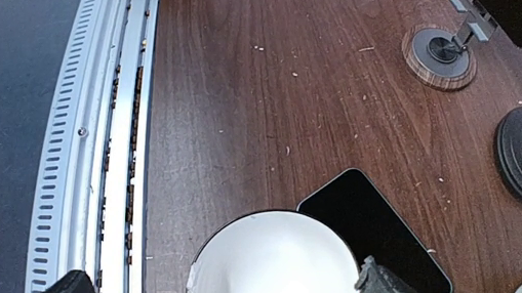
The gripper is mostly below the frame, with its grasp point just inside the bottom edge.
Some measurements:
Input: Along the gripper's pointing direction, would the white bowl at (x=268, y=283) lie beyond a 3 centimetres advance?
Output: yep
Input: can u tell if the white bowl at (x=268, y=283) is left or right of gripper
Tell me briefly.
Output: Right!
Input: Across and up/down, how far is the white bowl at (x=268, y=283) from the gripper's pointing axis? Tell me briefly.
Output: Move 2.9 centimetres to the right and 10.3 centimetres down.
